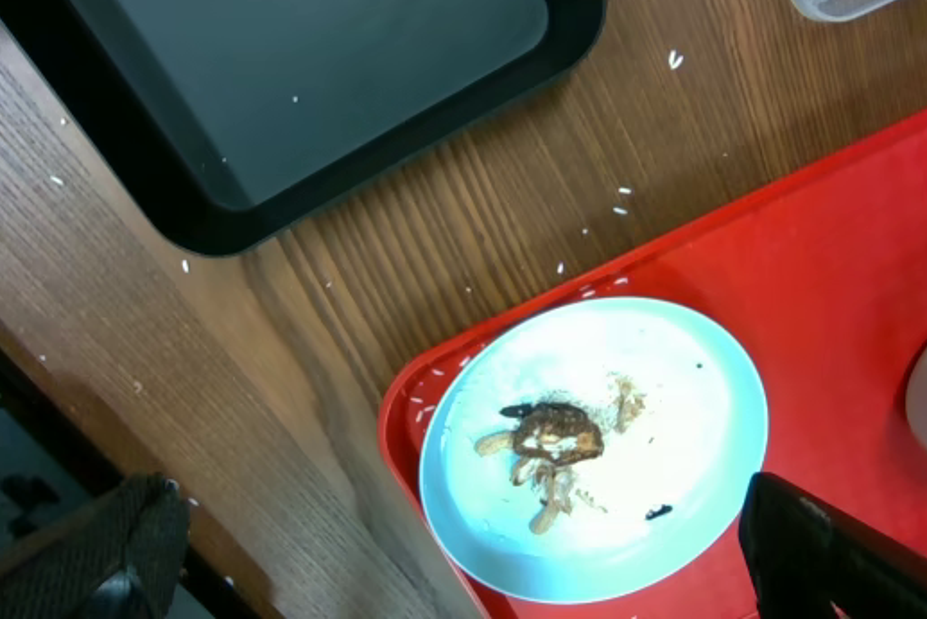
Suppose the left side of the image were blacked out. Would the part of the red tray located at [879, 243] be hidden?

no

Would the test x > width / 2 evaluate to true for the light blue plate located at [603, 555]?

yes

To tow the red tray located at [879, 243] closer to the centre of the photo, which side of it should the rope be tied to, left or right?

left

